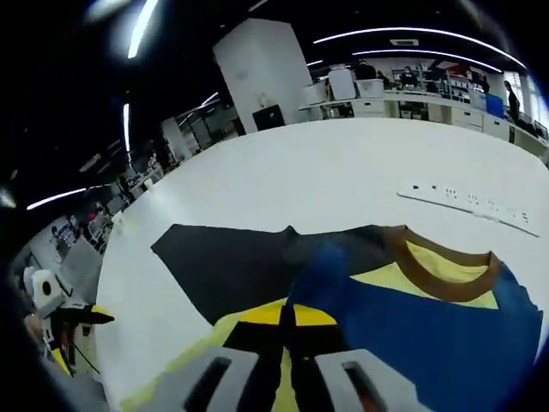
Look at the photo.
Would you say the spot at [230, 184] or the spot at [380, 171] is farther from the camera? My answer is the spot at [230, 184].
what is distance of the spot at [320, 124] to the camera About 0.715 metres.
how far is the spot at [264, 255] from the spot at [320, 124] in real life Around 0.712 metres, point to point.
How distant is the spot at [209, 316] from the spot at [202, 322]? My estimate is 0.012 metres.
Compare the depth of the spot at [209, 316] and the spot at [264, 255]. Which is farther? The spot at [264, 255], it's more distant.
If you measured straight from the spot at [230, 184] to the spot at [320, 243] with a ruler, what would you get? About 0.319 metres, straight-line.
